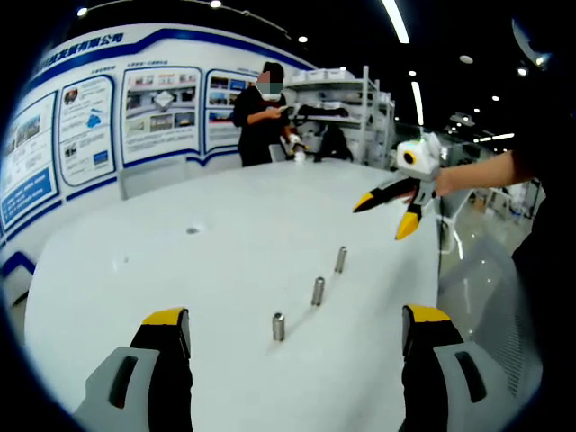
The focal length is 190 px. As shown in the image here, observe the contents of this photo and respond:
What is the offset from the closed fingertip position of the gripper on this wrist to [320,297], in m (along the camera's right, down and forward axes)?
(0.042, 0.066, 0.174)

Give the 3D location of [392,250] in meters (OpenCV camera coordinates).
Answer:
(0.259, 0.078, 0.441)

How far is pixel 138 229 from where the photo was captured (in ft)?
1.50

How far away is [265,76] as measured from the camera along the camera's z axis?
4.105ft

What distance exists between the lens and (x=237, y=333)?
0.776ft

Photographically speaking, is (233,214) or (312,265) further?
(233,214)

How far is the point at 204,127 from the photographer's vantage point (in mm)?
1902

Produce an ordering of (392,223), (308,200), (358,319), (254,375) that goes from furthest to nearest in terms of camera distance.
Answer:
(308,200)
(392,223)
(358,319)
(254,375)

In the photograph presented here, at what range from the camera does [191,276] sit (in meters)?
0.33

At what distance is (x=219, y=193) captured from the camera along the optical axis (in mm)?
760

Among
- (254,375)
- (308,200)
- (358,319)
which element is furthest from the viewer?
(308,200)

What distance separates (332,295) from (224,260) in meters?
0.23

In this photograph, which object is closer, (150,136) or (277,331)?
(277,331)

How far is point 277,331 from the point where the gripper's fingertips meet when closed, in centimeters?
13.7

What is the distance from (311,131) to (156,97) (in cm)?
218.9

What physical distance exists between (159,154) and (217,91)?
3.374 ft

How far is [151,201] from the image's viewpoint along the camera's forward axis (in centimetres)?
68.1

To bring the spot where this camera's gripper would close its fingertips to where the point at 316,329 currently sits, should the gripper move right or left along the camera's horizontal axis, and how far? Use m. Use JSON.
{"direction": "right", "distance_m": 0.032}

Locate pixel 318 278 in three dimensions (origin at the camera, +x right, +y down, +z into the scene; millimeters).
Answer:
(38, 87, 275)

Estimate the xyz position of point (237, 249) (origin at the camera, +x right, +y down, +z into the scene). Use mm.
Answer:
(-128, 67, 424)

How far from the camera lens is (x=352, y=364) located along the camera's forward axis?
19.4cm

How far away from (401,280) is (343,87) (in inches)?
110.39

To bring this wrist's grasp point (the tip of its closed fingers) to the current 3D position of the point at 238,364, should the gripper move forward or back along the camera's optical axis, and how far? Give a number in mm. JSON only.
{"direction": "forward", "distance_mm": 76}

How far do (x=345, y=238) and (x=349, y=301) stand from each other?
0.21 metres

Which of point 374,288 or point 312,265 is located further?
point 312,265

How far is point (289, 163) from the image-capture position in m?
1.47

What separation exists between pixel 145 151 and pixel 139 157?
0.10 m
